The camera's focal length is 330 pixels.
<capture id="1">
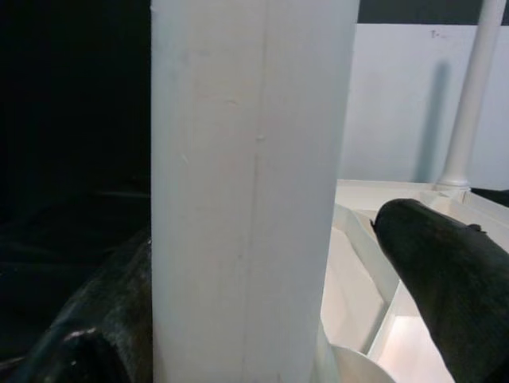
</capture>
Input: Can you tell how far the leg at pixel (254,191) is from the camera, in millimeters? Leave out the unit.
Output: 57
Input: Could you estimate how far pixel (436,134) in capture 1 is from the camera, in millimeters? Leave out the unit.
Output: 588
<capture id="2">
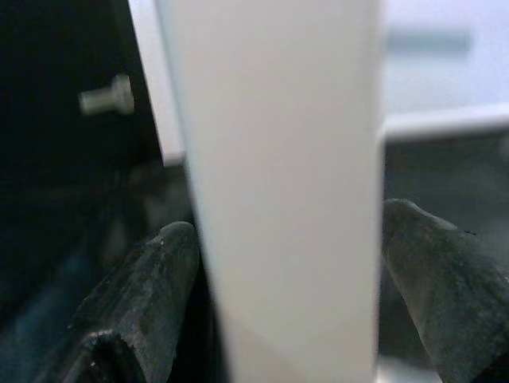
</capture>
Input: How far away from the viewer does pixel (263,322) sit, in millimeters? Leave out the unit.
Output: 70
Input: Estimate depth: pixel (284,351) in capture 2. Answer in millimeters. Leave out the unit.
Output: 73
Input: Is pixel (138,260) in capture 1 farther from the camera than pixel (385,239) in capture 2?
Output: no
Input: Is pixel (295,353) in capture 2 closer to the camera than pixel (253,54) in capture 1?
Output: no
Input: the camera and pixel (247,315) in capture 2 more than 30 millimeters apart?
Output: yes
